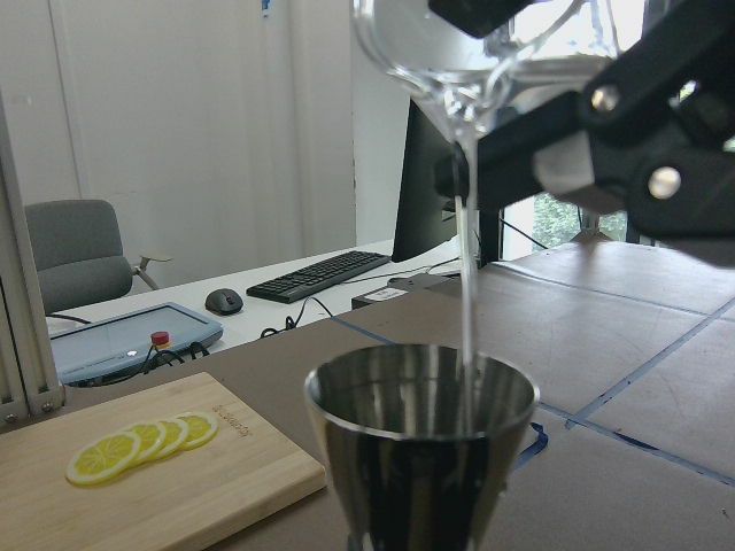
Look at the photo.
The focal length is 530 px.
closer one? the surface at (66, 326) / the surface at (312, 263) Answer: surface at (66, 326)
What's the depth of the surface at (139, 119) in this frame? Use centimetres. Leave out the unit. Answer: 239.7
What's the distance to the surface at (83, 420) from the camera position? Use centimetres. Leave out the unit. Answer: 50.7
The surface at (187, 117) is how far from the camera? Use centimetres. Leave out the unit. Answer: 254.6
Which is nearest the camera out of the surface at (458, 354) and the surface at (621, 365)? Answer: surface at (458, 354)
